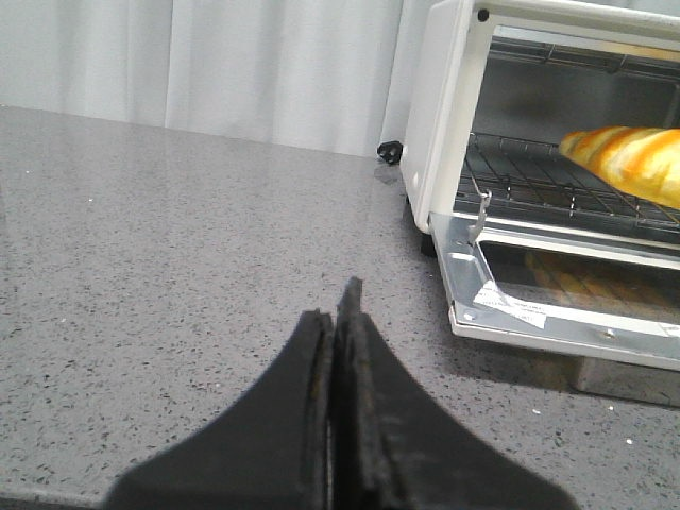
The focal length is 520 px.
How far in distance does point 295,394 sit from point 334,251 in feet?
1.127

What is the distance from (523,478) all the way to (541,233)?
1.215 ft

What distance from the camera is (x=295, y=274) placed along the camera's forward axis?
0.375 m

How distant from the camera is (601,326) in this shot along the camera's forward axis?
0.287 metres

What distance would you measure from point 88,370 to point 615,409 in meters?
0.267

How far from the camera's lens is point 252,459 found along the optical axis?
0.062 metres

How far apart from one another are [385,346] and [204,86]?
0.710 metres

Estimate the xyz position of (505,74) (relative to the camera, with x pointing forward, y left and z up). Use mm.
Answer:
(606, -190, 181)

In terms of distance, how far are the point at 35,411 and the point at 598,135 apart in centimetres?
44.0

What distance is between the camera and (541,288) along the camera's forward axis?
1.322 feet

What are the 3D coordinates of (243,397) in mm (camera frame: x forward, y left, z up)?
(81, 15, -26)

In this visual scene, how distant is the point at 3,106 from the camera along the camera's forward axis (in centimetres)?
75.4

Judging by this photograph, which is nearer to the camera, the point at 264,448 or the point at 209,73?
the point at 264,448

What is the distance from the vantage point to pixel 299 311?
0.326m

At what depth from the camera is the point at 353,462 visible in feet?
0.254

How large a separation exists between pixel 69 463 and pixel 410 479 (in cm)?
18.6

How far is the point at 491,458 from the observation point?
66 mm

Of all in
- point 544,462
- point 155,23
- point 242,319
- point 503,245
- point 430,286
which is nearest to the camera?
point 544,462

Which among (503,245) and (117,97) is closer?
(503,245)

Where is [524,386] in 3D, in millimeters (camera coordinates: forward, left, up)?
(285, -100, -84)

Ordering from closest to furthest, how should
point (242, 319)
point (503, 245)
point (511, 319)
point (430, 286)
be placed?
point (511, 319) < point (242, 319) < point (430, 286) < point (503, 245)

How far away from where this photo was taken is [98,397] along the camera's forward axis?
9.15 inches

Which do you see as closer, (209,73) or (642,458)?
(642,458)
